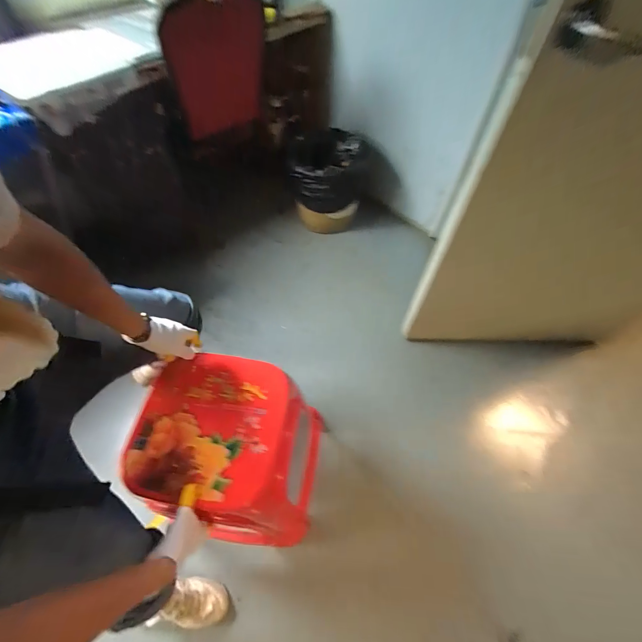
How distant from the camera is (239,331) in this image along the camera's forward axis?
127.1 cm

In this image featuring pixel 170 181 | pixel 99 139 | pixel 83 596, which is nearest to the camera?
pixel 83 596

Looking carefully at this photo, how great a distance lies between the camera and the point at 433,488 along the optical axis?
991 mm

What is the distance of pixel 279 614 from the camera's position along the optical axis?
83.9 cm

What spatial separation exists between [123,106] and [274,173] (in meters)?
0.541

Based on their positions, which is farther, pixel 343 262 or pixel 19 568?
pixel 343 262

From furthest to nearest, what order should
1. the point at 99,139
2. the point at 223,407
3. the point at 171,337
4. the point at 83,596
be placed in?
1. the point at 99,139
2. the point at 223,407
3. the point at 171,337
4. the point at 83,596

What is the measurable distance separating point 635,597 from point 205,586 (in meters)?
1.253

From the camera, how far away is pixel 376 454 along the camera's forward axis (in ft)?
3.475

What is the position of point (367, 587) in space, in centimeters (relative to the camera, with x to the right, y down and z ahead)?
(13.1, 74.5, 86.5)

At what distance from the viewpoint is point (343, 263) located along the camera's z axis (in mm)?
1582

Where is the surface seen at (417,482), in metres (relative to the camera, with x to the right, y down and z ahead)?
(0.312, 0.527, 1.008)

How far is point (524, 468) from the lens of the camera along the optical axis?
1.019 metres

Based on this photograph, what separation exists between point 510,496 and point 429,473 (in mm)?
244

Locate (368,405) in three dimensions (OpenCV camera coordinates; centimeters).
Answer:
(17.3, 31.0, 113.2)

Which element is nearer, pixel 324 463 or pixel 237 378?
pixel 237 378

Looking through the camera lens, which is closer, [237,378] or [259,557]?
[237,378]

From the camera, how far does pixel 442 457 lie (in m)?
1.035

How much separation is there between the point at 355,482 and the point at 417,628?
0.368 meters

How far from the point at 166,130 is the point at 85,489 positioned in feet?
3.543

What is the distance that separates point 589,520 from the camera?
0.887 meters

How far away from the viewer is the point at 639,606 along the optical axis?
0.911 meters

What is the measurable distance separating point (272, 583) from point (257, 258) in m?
1.206
